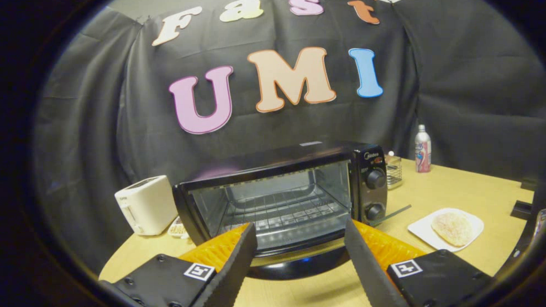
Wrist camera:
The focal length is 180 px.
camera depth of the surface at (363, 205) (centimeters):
27.1
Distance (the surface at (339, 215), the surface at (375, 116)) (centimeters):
70.4
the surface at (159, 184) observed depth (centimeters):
48.9
